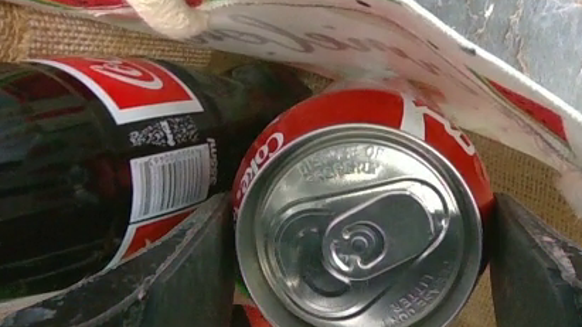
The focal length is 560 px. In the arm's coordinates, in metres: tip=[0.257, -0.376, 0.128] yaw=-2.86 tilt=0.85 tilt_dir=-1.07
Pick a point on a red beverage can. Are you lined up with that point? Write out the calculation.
Red beverage can: pixel (360, 235)
Going straight down, the gripper lands at: (365, 204)
Gap right in the image ≈ 0.007 m
Gap up in the image ≈ -0.002 m
Image right, in the arm's axes = (cos(yaw), sin(yaw)) = (cos(-2.86), sin(-2.86)) = (-0.961, -0.278)
Image up, in the arm's axes = (-sin(yaw), cos(yaw)) = (0.278, -0.961)
Move = gap right × image right + gap up × image up = 0.007 × (-0.961, -0.278) + (-0.002) × (0.278, -0.961) = (-0.007, 0.000) m
New position = tip + move = (0.257, -0.376) + (-0.007, 0.000) = (0.250, -0.376) m
Distance to move = √((-0.007)² + 0.000²) = 0.007 m
Lined up (within 0.02 m)? 0.007 < 0.02, so yes
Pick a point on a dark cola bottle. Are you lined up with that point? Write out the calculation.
Dark cola bottle: pixel (41, 166)
Going straight down, the gripper lands at: (365, 204)
Gap right in the image ≈ -0.050 m
Gap up in the image ≈ 0.015 m
Image right, in the arm's axes = (cos(yaw), sin(yaw)) = (cos(-2.86), sin(-2.86)) = (-0.961, -0.278)
Image up, in the arm's axes = (-sin(yaw), cos(yaw)) = (0.278, -0.961)
Move = gap right × image right + gap up × image up = -0.050 × (-0.961, -0.278) + 0.015 × (0.278, -0.961) = (0.052, -0.001) m
New position = tip + move = (0.257, -0.376) + (0.052, -0.001) = (0.309, -0.377) m
Distance to move = √(0.052² + (-0.001)²) = 0.052 m
Lined up (within 0.02 m)? 0.052 ≥ 0.02, so no
